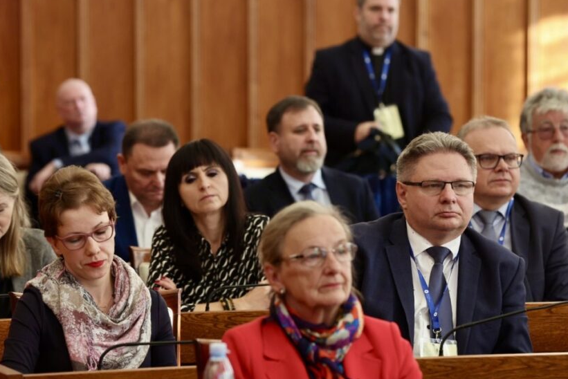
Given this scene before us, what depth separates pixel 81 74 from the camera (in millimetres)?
16148

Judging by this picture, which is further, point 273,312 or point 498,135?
point 498,135

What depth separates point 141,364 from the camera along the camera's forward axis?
21.1 ft

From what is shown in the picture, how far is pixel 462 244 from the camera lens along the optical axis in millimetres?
6818

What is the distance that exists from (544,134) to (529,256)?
2264 millimetres

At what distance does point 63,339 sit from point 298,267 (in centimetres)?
153

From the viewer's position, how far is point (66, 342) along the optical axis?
6316 millimetres

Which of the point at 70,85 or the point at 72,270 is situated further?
the point at 70,85

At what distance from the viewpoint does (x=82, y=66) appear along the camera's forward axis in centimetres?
1615

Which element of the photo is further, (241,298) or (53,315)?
(241,298)

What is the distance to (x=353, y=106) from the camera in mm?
12805

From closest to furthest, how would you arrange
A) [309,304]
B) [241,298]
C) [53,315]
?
[309,304]
[53,315]
[241,298]

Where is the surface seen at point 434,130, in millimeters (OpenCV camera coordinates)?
(846, -333, 12292)

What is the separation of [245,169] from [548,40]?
3.38 m

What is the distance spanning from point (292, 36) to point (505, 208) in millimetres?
8198

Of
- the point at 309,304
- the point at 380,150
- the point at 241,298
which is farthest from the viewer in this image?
the point at 380,150

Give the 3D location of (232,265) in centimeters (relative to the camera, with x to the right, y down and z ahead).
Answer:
(-20, 29, 827)

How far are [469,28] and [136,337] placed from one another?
10.5 m

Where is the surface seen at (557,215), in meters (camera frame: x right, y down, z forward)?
(1.07, 0.10, 8.48)

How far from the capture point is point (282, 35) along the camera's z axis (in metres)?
16.5

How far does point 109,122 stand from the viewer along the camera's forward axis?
14571mm

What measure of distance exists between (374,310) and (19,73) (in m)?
9.92

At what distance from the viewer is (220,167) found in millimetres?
8441
